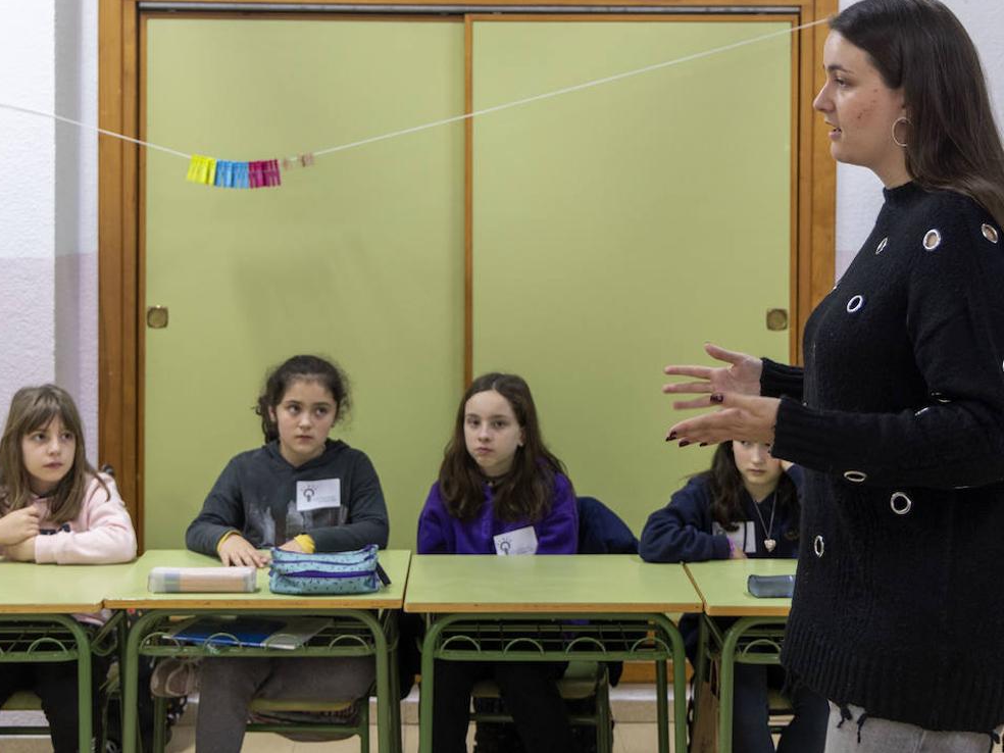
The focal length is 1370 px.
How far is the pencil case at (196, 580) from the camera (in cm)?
281.4
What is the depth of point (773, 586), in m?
2.781
